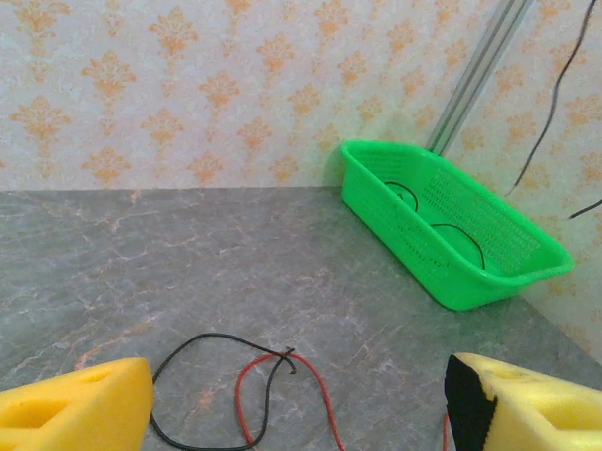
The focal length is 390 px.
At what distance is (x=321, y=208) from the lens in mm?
689

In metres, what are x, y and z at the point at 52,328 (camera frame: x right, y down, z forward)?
(-0.230, 0.095, 0.353)

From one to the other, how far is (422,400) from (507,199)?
47.1 centimetres

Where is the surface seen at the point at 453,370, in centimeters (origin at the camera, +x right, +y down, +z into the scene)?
(3.5, 3.3, 8.9)

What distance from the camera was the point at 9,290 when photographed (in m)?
0.370

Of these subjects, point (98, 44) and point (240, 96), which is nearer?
point (98, 44)

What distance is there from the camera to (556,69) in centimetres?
65.9

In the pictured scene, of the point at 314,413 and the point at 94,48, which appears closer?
the point at 314,413

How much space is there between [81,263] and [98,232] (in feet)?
0.186

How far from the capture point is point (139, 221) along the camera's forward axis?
0.512m

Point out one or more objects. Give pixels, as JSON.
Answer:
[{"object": "loose black cable", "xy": [206, 335]}, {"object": "red cable", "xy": [323, 389]}]

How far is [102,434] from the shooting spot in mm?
72

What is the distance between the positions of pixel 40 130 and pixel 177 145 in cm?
16.9

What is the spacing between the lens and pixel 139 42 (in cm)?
45.9

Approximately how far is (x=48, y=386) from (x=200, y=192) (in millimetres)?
553

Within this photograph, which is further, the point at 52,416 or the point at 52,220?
the point at 52,220

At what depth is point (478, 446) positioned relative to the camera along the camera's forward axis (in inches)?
3.05

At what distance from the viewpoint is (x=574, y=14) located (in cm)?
63.4
